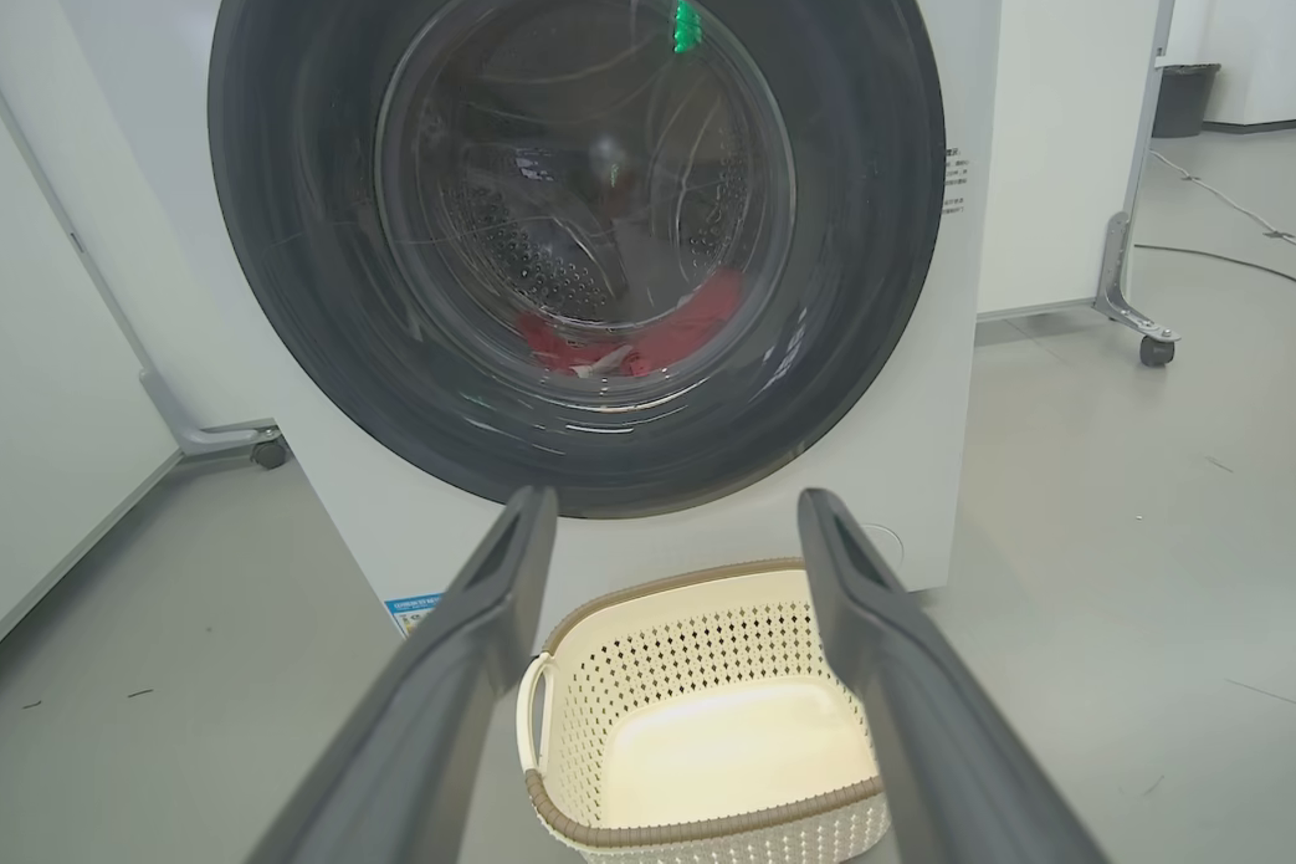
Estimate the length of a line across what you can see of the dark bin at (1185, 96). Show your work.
Real size: about 27.4 cm
Endpoints: (1179, 137), (1191, 65)
Apparent size = sqrt((1191 - 1179)^2 + (137 - 65)^2) = 73 px
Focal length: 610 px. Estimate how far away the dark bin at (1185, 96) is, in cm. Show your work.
Depth = focal length * real size / apparent size = 610 * 27.4 / 73 = 229.0 cm
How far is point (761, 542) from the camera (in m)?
0.602
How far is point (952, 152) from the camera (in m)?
0.428
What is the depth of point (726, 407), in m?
0.486
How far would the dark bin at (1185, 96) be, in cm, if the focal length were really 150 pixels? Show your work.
Depth = focal length * real size / apparent size = 150 * 27.4 / 73 = 56.3 cm
